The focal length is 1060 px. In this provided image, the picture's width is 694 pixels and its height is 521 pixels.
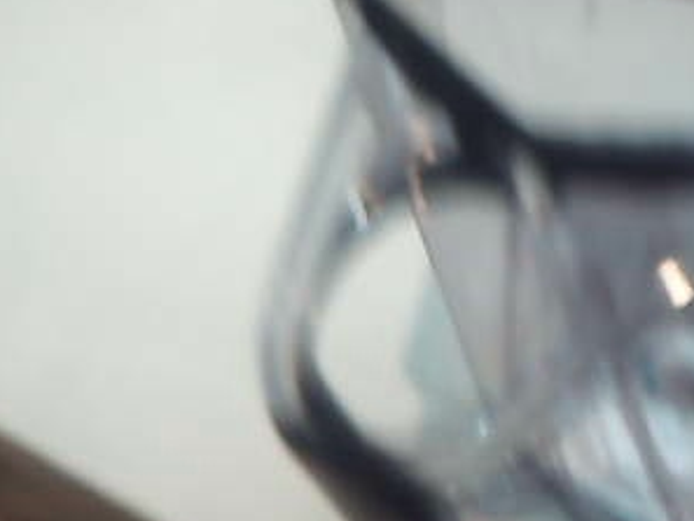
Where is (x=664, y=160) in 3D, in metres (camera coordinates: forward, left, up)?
(0.081, -0.023, 0.007)

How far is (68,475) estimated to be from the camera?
190 mm

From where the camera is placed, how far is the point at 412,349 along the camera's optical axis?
0.191m

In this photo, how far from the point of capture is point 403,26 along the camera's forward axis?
0.093m

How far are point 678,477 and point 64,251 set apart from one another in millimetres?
130

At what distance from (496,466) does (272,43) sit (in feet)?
0.403

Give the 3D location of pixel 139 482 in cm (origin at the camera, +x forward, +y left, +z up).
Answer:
(18.5, 3.7, -3.9)

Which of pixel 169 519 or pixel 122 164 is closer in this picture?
pixel 169 519

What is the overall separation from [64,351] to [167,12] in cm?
10.3

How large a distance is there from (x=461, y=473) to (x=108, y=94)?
0.133 metres

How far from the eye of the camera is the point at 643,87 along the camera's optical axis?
21.8 centimetres

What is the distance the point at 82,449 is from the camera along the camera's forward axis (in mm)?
192

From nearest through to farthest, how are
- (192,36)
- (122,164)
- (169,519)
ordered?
(169,519)
(122,164)
(192,36)

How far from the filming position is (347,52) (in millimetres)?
244

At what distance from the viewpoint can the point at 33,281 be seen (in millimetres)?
221

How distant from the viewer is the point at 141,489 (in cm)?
18.4

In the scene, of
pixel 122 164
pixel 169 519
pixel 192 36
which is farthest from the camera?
pixel 192 36

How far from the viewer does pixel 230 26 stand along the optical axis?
0.260 meters

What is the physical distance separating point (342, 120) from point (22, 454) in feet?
0.317

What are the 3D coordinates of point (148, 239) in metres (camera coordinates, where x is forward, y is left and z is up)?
(0.221, 0.042, 0.004)

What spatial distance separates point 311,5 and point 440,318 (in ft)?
0.326

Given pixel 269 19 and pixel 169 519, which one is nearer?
pixel 169 519
